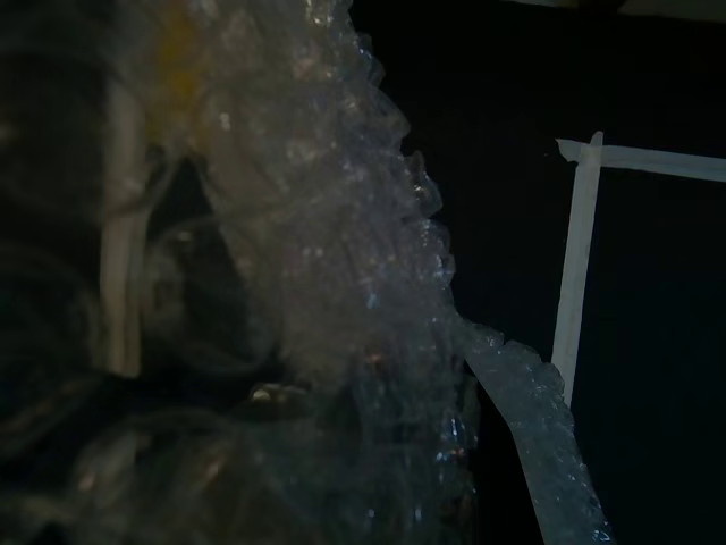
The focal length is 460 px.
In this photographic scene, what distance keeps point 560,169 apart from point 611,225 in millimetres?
107

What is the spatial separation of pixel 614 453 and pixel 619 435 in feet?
0.084

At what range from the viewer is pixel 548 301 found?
24.05 inches

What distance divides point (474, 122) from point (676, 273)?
351 millimetres

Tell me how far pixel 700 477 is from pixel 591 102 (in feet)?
1.729

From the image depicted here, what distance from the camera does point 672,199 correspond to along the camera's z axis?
0.631 meters

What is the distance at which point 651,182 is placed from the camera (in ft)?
2.050

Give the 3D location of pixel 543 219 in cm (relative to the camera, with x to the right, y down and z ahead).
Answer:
(24.3, -6.0, 61.2)

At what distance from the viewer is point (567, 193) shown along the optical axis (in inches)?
24.15

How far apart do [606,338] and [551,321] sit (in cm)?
8.5

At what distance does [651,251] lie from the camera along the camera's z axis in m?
0.628

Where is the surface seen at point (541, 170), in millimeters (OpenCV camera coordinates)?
(239, -125, 608)

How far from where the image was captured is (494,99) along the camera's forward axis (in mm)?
605

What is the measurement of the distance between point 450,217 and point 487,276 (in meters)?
0.092

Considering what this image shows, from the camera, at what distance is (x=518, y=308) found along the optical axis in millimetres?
609

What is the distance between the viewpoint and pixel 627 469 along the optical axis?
611 mm

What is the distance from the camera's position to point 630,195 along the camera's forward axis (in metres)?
0.623

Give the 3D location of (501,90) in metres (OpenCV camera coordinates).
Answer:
(0.185, -0.232, 0.606)
